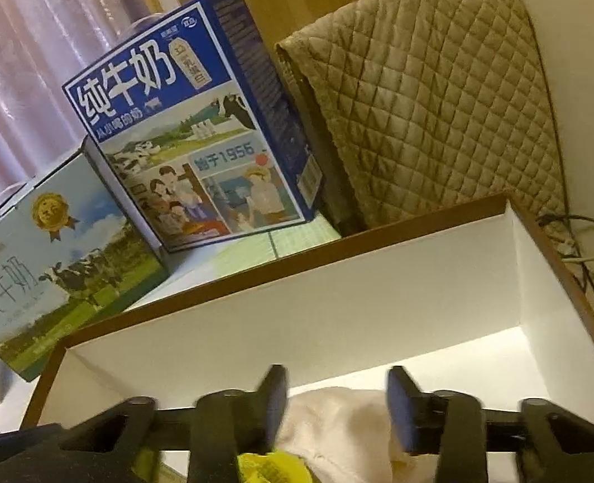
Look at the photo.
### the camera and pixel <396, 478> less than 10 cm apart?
no

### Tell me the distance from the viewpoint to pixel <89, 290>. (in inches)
Around 19.1 in.

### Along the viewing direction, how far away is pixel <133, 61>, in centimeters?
Maybe 39.8 cm.

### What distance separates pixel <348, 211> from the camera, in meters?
About 0.608 m.

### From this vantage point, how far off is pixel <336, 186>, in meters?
Pixel <336, 186> sits about 0.593 m away.

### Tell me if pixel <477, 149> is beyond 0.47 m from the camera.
yes

